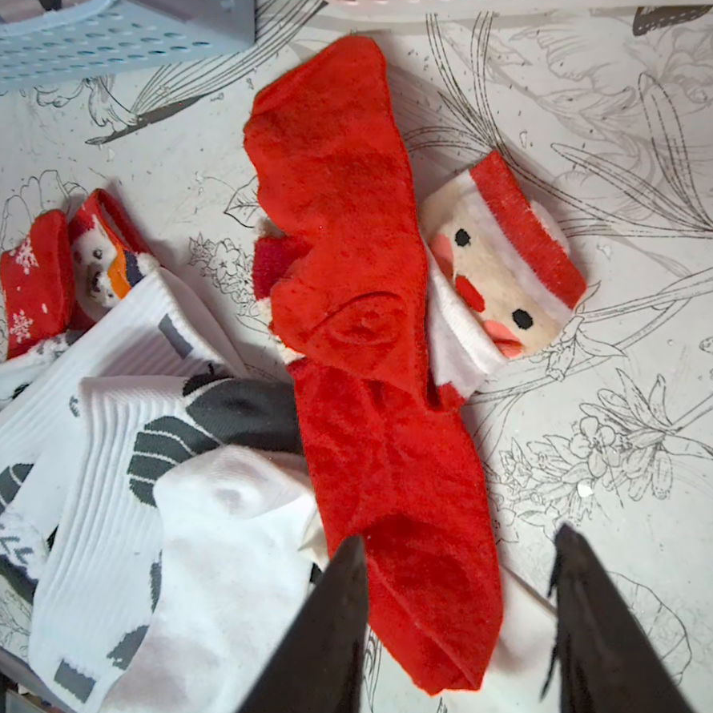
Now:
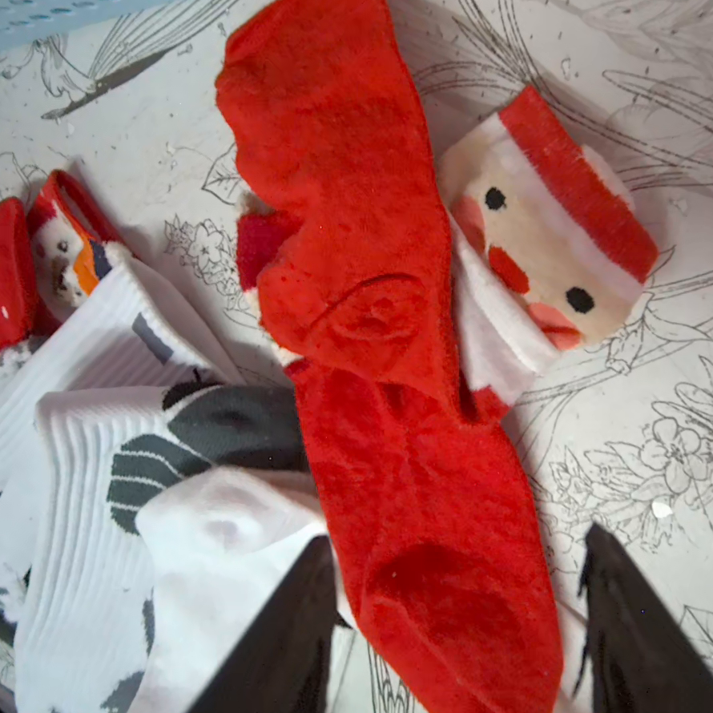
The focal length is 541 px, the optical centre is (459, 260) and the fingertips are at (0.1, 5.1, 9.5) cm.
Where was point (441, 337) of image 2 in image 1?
[415, 344]
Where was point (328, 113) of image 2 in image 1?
[336, 162]
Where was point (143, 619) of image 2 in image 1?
[150, 579]
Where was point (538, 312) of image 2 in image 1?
[491, 327]
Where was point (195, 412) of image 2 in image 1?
[209, 399]
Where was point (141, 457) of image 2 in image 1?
[160, 435]
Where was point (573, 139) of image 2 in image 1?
[525, 195]
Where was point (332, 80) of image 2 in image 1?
[340, 136]
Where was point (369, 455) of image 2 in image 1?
[354, 440]
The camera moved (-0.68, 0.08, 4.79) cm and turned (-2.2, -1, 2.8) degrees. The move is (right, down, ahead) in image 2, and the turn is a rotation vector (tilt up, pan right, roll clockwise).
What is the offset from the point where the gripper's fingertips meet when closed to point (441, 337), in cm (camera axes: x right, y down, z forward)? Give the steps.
Match in image 1: (415, 344)
Lens distortion: small
Corrected for the turn = (415, 344) rotated by (2.2, 1, -2.8) degrees = (428, 325)
Parallax in x = 428 − 441 = -13 px
Pixels from centre = 428 − 459 = -31 px
Depth = (focal length × move right − pixels from centre × move ahead) ÷ parallax = (541 × (-0.68) − (-31) × 4.79) ÷ (-13) = (-367.88 − (-148.49)) ÷ (-13) = -219.39 ÷ (-13) = 16.9 cm
Right of the camera = (x − centre x) × depth ÷ focal length = (441 − 459) × 16.9 ÷ 541 = -0.6 cm
Down from the camera = (y − centre y) × depth ÷ focal length = (337 − 260) × 16.9 ÷ 541 = 2.4 cm
Offset = (right, down, depth) − fingertips = (-0.6, 2.4, 16.9) − (0.1, 5.1, 9.5) = (-0.7, -2.7, 7.4) cm
Between the fingers? no
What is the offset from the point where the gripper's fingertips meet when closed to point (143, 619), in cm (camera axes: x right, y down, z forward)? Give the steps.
Match in image 1: (150, 579)
Lens distortion: small
Corrected for the turn = (150, 579) rotated by (2.2, 1, -2.8) degrees = (184, 563)
Parallax in y = 563 − 619 = -56 px
Pixels from centre = 563 − 260 = 303 px
Depth = (focal length × move down − pixels from centre × move ahead) ÷ parallax = (541 × 0.08 − 303 × 4.79) ÷ (-56) = (43.28 − 1451.37) ÷ (-56) = -1408.09 ÷ (-56) = 25.1 cm
Right of the camera ≈ -14.6 cm
Down from the camera ≈ 15.5 cm
Offset = (right, down, depth) − fingertips = (-14.6, 15.5, 25.1) − (0.1, 5.1, 9.5) = (-14.7, 10.4, 15.6) cm
Between the fingers? no
